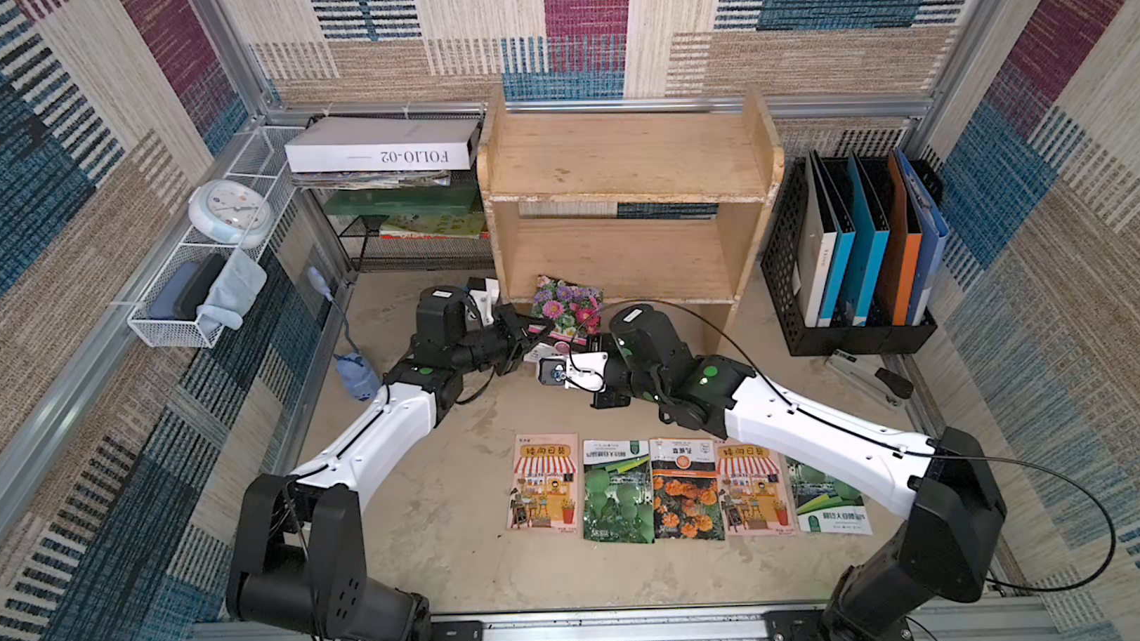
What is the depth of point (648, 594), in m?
0.799
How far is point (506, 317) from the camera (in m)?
0.747
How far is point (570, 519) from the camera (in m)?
0.864
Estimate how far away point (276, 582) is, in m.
0.443
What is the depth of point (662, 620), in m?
0.784
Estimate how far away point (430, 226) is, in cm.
101.0
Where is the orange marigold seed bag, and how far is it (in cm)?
(686, 503), 87.7 cm
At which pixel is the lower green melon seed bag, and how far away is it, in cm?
(619, 507), 87.4 cm
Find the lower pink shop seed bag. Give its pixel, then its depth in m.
(544, 493), 0.893 m
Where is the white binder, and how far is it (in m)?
(817, 250), 0.866 m
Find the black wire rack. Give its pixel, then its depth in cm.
(433, 218), 103.9 cm
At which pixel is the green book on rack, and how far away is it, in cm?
(407, 208), 95.3 cm
